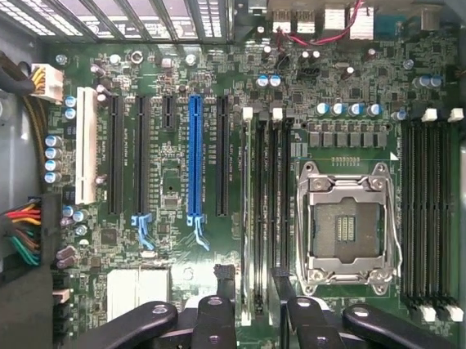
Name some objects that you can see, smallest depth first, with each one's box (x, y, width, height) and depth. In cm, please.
white PCI slot: [75, 87, 22, 117]; 23.4 cm
blue PCIe slot: [186, 95, 23, 155]; 23.7 cm
black PCIe slot: [133, 96, 17, 119]; 23.8 cm
black PCIe slot: [107, 96, 17, 118]; 23.9 cm
blue capacitor: [62, 205, 12, 12]; 23.9 cm
blue capacitor: [44, 172, 18, 12]; 23.9 cm
blue capacitor: [44, 159, 16, 13]; 23.9 cm
blue capacitor: [45, 135, 18, 12]; 23.9 cm
blue capacitor: [64, 108, 13, 12]; 24.0 cm
blue capacitor: [65, 96, 12, 12]; 24.0 cm
black PCIe slot: [280, 119, 13, 151]; 24.1 cm
blue capacitor: [270, 75, 11, 12]; 24.2 cm
blue capacitor: [257, 75, 12, 13]; 24.3 cm
black RAM slot: [162, 96, 14, 36]; 24.4 cm
blue capacitor: [429, 76, 14, 13]; 24.5 cm
green computer motherboard: [50, 30, 409, 318]; 24.6 cm
black PCIe slot: [267, 122, 12, 148]; 24.7 cm
black PCIe slot: [216, 96, 14, 121]; 24.7 cm
black PCIe slot: [253, 119, 13, 196]; 24.7 cm
black PCIe slot: [439, 124, 13, 174]; 24.8 cm

